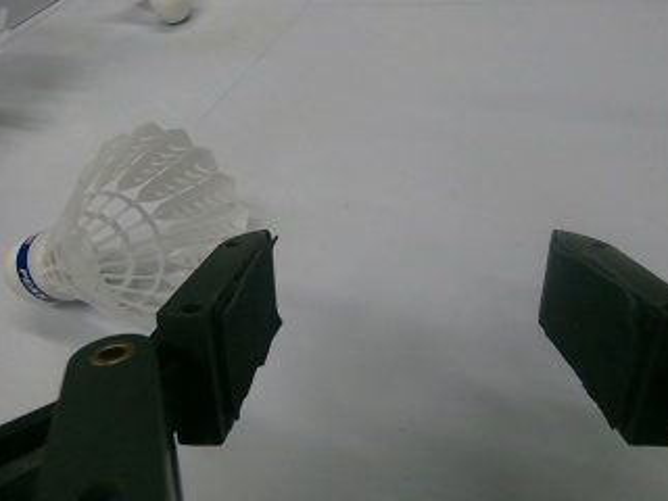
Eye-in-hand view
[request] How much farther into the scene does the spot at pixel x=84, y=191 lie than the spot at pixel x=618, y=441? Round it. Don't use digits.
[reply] three centimetres
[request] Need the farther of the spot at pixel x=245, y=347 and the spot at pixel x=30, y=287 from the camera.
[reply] the spot at pixel x=30, y=287
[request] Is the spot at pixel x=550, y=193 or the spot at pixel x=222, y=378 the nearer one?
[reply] the spot at pixel x=222, y=378
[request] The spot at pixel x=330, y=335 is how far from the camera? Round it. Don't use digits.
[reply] fourteen centimetres
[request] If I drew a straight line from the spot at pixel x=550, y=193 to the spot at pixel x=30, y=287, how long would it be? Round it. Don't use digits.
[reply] eighteen centimetres
